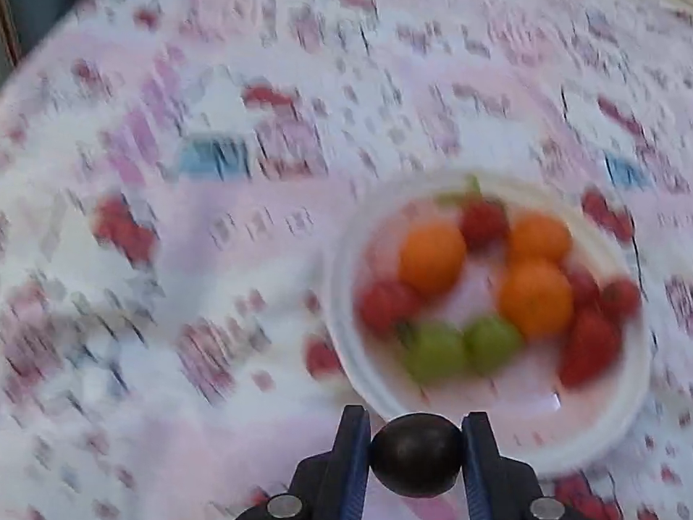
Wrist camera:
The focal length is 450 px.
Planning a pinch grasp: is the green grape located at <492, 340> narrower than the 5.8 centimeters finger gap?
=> Yep.
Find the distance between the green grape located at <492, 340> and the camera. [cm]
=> Roughly 23 centimeters.
